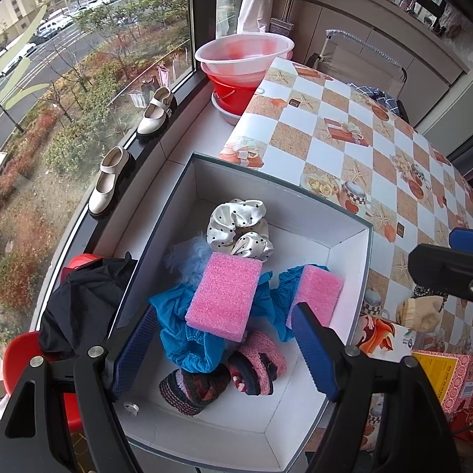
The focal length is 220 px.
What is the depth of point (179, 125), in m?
0.883
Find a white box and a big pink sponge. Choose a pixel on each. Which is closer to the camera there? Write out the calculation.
White box: at (242, 432), depth ≈ 21.6 cm
Big pink sponge: at (222, 301), depth ≈ 16.9 cm
Comparison: 16.9 < 21.6
Closer to the camera: big pink sponge
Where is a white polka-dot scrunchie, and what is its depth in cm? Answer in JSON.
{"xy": [238, 225], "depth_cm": 23.5}
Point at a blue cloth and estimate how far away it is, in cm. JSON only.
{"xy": [195, 350], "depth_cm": 19.5}
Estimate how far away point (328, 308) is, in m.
0.211
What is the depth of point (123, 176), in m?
0.672
